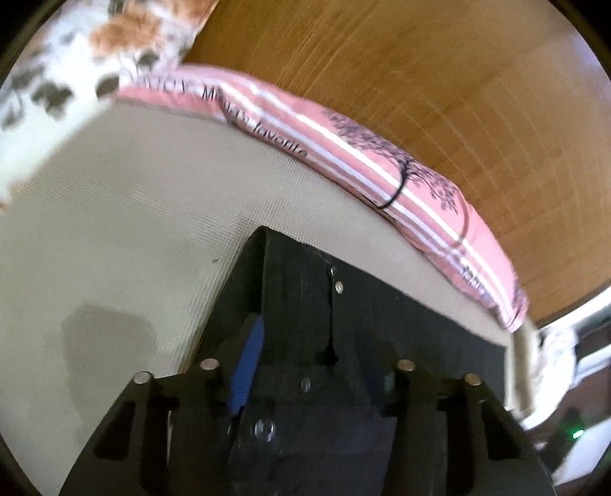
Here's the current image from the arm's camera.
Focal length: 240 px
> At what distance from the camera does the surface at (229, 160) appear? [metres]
0.238 metres.
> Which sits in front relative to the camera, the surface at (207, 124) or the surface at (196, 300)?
The surface at (196, 300).
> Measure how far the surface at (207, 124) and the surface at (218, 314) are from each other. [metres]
0.230 metres.
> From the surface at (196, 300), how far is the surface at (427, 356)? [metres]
0.294 metres.
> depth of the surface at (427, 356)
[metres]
0.276 metres.
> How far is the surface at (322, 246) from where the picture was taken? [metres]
0.257 metres.
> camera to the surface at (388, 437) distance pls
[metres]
0.175 metres.
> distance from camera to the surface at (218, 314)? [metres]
0.170 metres.
